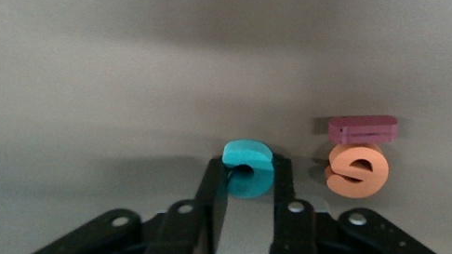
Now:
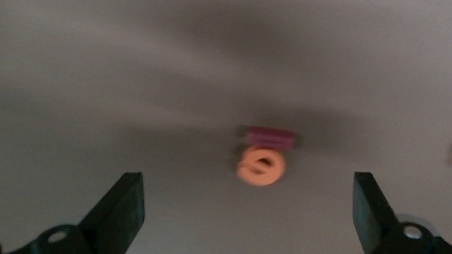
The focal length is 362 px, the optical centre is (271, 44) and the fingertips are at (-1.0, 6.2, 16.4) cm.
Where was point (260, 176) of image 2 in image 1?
[359, 185]
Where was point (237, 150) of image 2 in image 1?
[321, 152]
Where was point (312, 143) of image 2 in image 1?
[421, 129]
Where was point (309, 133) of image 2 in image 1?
[415, 115]
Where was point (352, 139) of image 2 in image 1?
out of view
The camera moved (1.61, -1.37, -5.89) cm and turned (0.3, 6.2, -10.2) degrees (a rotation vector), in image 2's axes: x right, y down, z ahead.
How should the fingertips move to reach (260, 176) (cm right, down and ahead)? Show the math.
In image 1: (359, 185)
Lens distortion: small
With the camera's turn undone = (359, 185) rotated by (-0.3, -6.2, 10.2) degrees = (293, 195)
Shift in x = 293 − 260 = 33 px
Pixels from centre = 293 − 271 = 22 px
Depth = (focal length × move right − pixels from centre × move ahead) ÷ shift = (362 × 1.61 − 22 × (-5.89)) ÷ 33 = (582.82 − (-129.58)) ÷ 33 = 712.4 ÷ 33 = 21.6 cm
Right of the camera = (x − centre x) × depth ÷ focal length = (260 − 271) × 21.6 ÷ 362 = -0.7 cm
Down from the camera = (y − centre y) × depth ÷ focal length = (176 − 44) × 21.6 ÷ 362 = 7.9 cm
From the fingertips = (right, down, depth) − fingertips = (-0.7, 7.9, 21.6) − (-1.0, 6.2, 16.4) = (0.3, 1.7, 5.2) cm
Is that point where the fingertips would close? no
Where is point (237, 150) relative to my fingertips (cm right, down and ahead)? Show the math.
In image 1: (321, 152)
Lens distortion: small
With the camera's turn undone = (321, 152) rotated by (-0.3, -6.2, 10.2) degrees = (262, 157)
Shift in x = 262 − 237 = 25 px
Pixels from centre = 262 − 271 = -9 px
Depth = (focal length × move right − pixels from centre × move ahead) ÷ shift = (362 × 1.61 − (-9) × (-5.89)) ÷ 25 = (582.82 − 53.01) ÷ 25 = 529.81 ÷ 25 = 21.2 cm
Right of the camera = (x − centre x) × depth ÷ focal length = (237 − 271) × 21.2 ÷ 362 = -2.0 cm
Down from the camera = (y − centre y) × depth ÷ focal length = (150 − 44) × 21.2 ÷ 362 = 6.2 cm
From the fingertips = (right, down, depth) − fingertips = (-2.0, 6.2, 21.2) − (-1.0, 6.2, 16.4) = (-1.0, 0.0, 4.8) cm
Is that point where the fingertips would close? no
